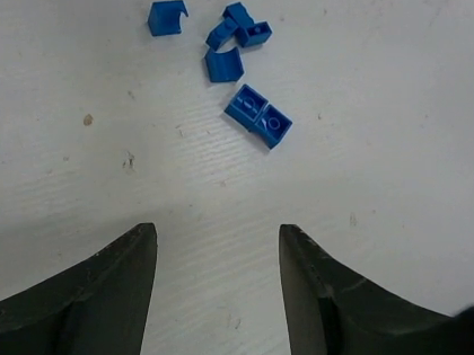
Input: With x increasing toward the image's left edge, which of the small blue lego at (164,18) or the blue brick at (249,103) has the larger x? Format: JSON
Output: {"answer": "the small blue lego"}
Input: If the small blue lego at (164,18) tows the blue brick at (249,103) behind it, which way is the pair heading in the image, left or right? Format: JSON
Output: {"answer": "left"}
